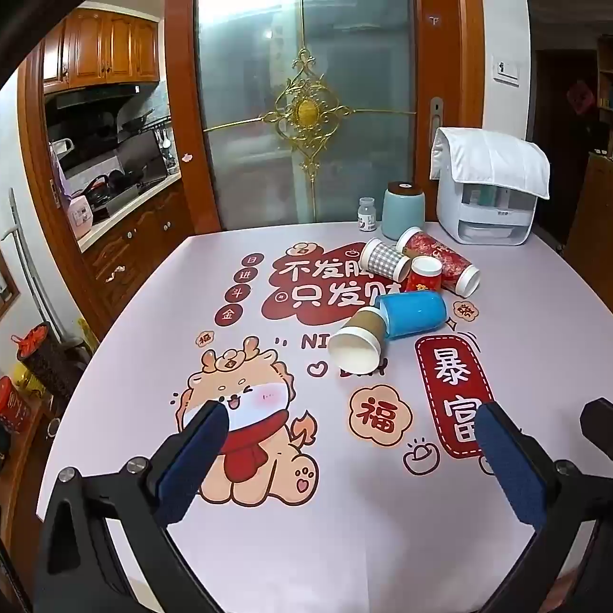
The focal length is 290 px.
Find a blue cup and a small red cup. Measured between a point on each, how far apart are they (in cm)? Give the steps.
Blue cup: pixel (409, 313), depth ≈ 43.6 cm
Small red cup: pixel (424, 276), depth ≈ 48.2 cm
Difference across the image ≈ 7.4 cm
Depth difference = 48.2 − 43.6 = 4.6 cm
Straight-line distance = √(difference across the image² + depth difference²) = √(7.4² + 4.6²) = 8.7 cm
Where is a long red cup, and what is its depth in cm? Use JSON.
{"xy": [461, 276], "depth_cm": 50.7}
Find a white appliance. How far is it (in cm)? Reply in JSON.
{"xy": [492, 176], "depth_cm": 55.8}
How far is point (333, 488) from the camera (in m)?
0.291
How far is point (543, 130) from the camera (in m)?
2.127
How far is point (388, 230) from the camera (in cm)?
72.3
